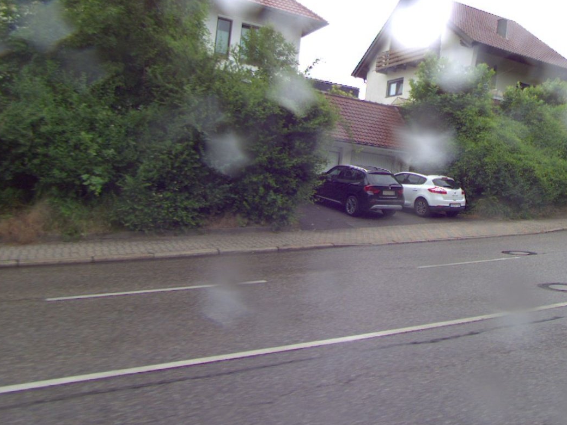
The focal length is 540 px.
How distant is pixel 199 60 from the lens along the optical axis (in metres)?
12.5

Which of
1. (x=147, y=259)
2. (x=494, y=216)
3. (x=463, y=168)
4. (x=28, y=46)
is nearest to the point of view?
(x=147, y=259)

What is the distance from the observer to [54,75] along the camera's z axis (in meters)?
13.1

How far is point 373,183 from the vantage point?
1711 cm

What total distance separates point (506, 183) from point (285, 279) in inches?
382

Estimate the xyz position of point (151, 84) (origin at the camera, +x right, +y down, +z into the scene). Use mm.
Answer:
(-3315, -3126, 13882)

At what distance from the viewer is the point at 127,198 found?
41.4ft

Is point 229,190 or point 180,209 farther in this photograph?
point 229,190

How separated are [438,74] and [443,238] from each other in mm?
10639

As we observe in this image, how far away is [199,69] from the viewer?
12224 mm

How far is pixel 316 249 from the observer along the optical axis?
38.7ft

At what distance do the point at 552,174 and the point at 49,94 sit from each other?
17.2m

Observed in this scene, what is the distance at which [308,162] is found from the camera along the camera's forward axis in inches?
566

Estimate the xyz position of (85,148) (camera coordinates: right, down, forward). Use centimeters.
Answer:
(-424, -135, 1202)

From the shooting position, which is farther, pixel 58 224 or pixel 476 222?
pixel 476 222

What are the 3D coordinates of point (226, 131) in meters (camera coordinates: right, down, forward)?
(-1.36, -1.87, 13.03)

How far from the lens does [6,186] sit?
12.1 metres

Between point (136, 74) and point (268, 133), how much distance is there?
13.0ft

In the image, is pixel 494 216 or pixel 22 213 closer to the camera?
pixel 22 213

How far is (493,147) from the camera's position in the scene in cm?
1931

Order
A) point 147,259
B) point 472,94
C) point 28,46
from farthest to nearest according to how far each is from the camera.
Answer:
point 472,94 → point 28,46 → point 147,259

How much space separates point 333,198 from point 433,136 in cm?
547

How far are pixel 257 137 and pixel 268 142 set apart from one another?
12.9 inches
